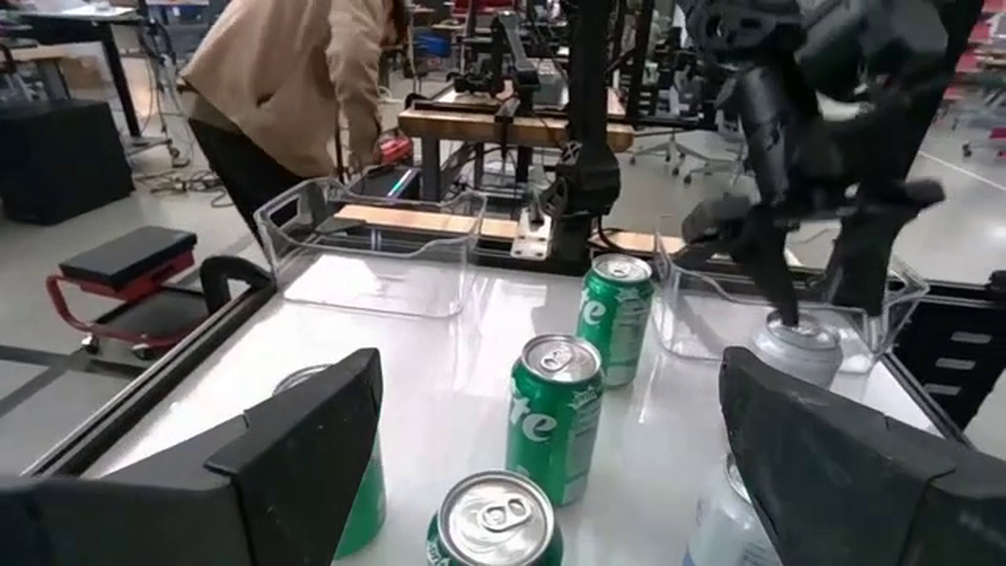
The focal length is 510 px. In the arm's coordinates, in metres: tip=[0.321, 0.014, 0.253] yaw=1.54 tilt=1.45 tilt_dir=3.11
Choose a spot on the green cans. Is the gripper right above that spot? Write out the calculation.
Green cans: at (554, 412)
Spot straight below the gripper: below the image
Gap right in the image ≈ 0.025 m
Gap up in the image ≈ 0.172 m
Image right, in the arm's axes = (cos(yaw), sin(yaw)) = (cos(1.54), sin(1.54)) = (0.031, 1.000)
Image up, in the arm's axes = (-sin(yaw), cos(yaw)) = (-1.000, 0.031)
Move = gap right × image right + gap up × image up = 0.025 × (0.031, 1.000) + 0.172 × (-1.000, 0.031) = (-0.171, 0.030) m
Target = tip + move = (0.321, 0.014) + (-0.171, 0.030) = (0.150, 0.044) m
Distance to move = √((-0.171)² + 0.030²) = 0.174 m
Lined up (within 0.02 m)? 0.174 ≥ 0.02, so no
